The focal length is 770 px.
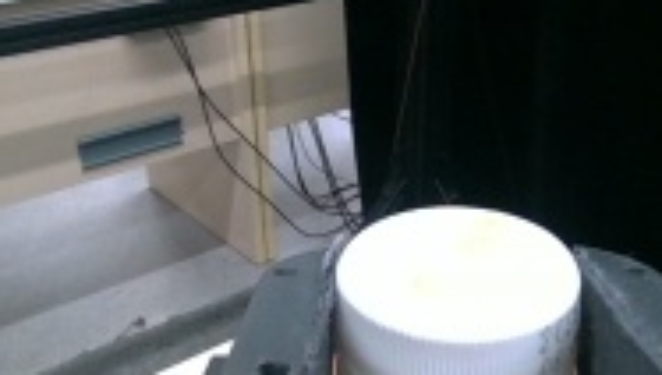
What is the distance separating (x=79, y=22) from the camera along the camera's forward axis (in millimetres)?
1090

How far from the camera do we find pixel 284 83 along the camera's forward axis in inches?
68.04

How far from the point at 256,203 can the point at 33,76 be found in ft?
1.88

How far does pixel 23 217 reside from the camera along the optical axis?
2093 millimetres

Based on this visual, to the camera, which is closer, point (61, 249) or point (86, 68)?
point (86, 68)

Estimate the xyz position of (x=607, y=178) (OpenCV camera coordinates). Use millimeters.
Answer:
(536, -17, 1469)

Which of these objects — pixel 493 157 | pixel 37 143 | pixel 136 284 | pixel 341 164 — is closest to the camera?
pixel 37 143

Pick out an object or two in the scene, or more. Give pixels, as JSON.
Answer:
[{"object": "white cap", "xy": [458, 309]}]

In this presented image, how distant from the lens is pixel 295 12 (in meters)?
1.69

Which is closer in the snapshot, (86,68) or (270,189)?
(86,68)

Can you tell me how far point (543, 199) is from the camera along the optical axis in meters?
1.62

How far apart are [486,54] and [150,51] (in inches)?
25.48

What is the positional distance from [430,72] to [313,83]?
1.291ft

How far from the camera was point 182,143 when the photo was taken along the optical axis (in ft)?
5.35

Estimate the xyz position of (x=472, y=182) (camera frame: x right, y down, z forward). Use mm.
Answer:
(305, -10, 1647)

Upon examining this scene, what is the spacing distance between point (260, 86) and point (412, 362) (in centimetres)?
163.5

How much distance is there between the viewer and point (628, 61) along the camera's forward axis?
1.36 meters

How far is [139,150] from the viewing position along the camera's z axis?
5.169ft
